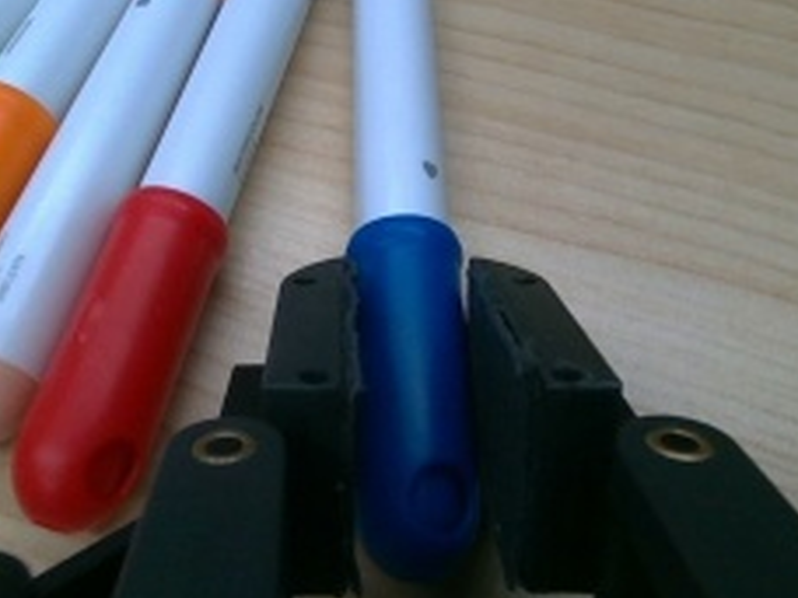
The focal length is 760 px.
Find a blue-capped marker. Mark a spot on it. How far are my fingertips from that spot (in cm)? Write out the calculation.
Where the fingertips would meet: at (405, 327), depth ≈ 11.2 cm
Blue-capped marker: at (414, 463), depth ≈ 8.1 cm
Forward = object depth − fingertip depth = 8.1 − 11.2 = -3.1 cm
Right of the fingertips ≈ -0.1 cm
Down from the fingertips ≈ 1.2 cm
Straight-line distance = √(forward² + right² + down²) = √((-3.1)² + (-0.1)² + 1.2²) = 3.3 cm
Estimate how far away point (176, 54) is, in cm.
13.0
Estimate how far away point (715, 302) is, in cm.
12.1
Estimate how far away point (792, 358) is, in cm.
11.6
